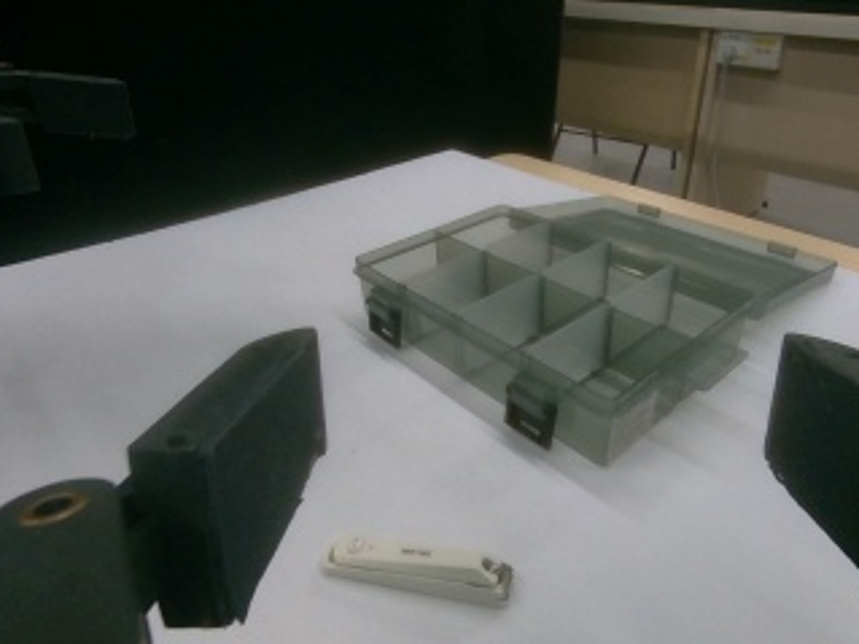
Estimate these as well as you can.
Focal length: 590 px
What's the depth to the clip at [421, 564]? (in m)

Roughly 0.206 metres.

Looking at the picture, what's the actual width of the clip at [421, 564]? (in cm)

Roughly 1.6 centimetres.

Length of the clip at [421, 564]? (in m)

Roughly 0.069 metres.

